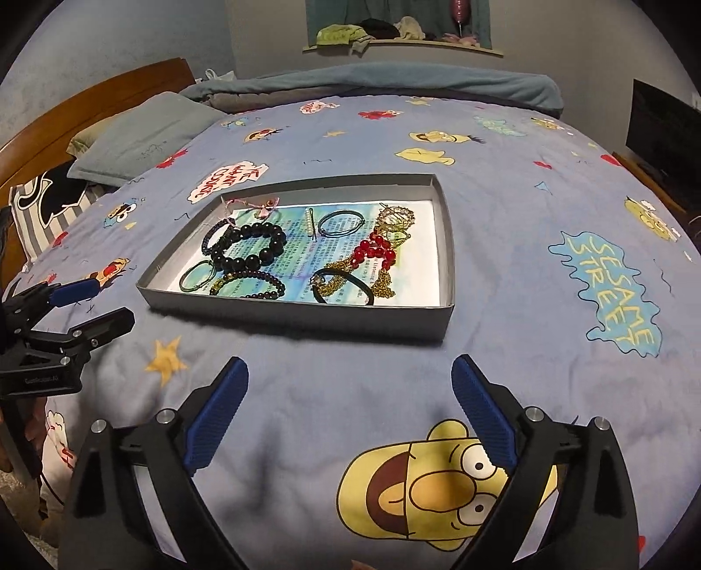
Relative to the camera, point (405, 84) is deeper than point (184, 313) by 64 cm.
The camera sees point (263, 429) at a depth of 15 cm.
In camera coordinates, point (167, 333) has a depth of 21 cm.
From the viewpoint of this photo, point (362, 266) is 23 cm away.
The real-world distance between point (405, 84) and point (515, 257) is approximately 103 cm.
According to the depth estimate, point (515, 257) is 21 cm from the camera.
